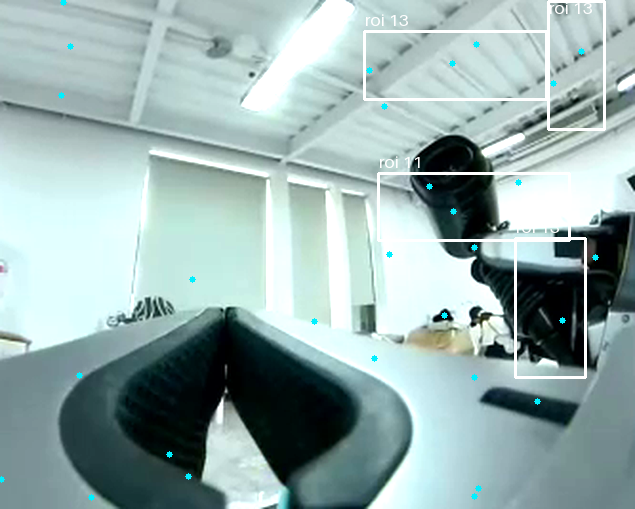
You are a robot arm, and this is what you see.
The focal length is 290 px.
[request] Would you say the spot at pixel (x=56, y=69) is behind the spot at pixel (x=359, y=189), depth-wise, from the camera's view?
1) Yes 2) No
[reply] 2) No
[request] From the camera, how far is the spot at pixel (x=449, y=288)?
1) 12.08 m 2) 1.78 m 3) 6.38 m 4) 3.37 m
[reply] 3) 6.38 m
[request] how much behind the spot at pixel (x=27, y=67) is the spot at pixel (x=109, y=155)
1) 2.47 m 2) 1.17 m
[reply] 2) 1.17 m
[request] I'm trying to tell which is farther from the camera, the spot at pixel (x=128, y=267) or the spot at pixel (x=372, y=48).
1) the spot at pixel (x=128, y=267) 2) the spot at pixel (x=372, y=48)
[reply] 1) the spot at pixel (x=128, y=267)
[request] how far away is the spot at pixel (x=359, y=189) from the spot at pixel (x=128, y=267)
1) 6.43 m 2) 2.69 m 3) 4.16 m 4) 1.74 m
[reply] 3) 4.16 m
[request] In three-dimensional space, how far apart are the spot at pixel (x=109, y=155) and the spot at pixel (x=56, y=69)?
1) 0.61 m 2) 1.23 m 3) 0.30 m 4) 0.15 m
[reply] 2) 1.23 m
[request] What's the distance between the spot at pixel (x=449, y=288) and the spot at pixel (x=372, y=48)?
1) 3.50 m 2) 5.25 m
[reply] 2) 5.25 m
